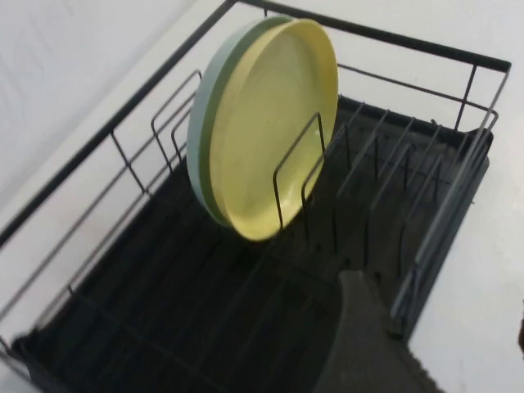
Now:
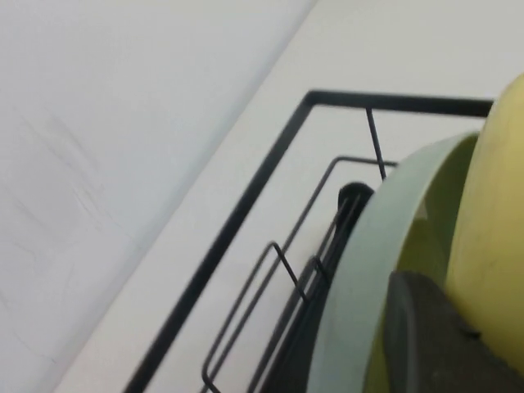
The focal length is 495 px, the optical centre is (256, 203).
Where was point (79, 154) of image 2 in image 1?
[74, 11]
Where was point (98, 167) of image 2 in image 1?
[85, 23]
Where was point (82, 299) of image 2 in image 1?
[67, 114]
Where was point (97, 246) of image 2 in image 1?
[79, 80]
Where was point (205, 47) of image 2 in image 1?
out of view
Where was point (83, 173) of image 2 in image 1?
[75, 25]
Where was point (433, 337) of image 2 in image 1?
on the gripper
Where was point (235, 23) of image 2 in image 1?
out of view
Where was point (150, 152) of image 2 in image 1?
[120, 20]
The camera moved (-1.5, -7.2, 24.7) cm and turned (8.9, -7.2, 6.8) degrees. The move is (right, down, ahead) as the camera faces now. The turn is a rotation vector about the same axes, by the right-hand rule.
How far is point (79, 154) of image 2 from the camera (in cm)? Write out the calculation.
In image 1: (74, 11)
Lens distortion: small
With the camera's turn undone = (74, 11) rotated by (-8.9, 7.2, -6.8) degrees = (133, 118)
Disparity in x = 133 - 79 = 54 px
Pixels from centre = 133 - 256 = -123 px
Depth = (focal length × move right - pixels from centre × move ahead) / disparity = (495 × (-1.5) - (-123) × 24.7) / 54 = (-742.5 - (-3038.1)) / 54 = 2295.6 / 54 = 42.5 cm
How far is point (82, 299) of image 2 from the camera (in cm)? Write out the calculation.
In image 1: (67, 114)
Lens distortion: small
With the camera's turn undone = (67, 114) rotated by (-8.9, 7.2, -6.8) degrees = (133, 212)
Disparity in y = 212 - 299 = -87 px
Pixels from centre = 212 - 203 = 9 px
Depth = (focal length × move down - pixels from centre × move ahead) / disparity = (495 × (-7.2) - 9 × 24.7) / (-87) = (-3564 - 222.3) / (-87) = -3786.3 / (-87) = 43.5 cm
